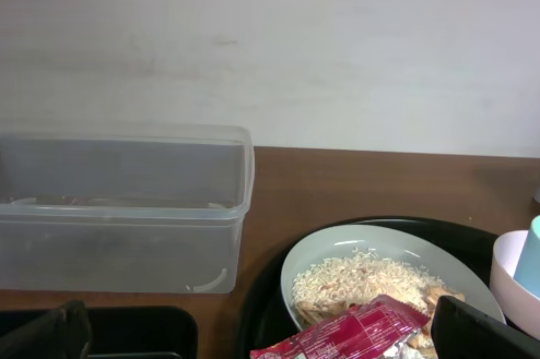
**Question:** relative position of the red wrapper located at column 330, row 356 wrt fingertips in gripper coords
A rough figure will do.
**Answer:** 4 centimeters right, 13 centimeters down and 9 centimeters forward.

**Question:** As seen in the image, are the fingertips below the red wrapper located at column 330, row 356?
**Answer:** No.

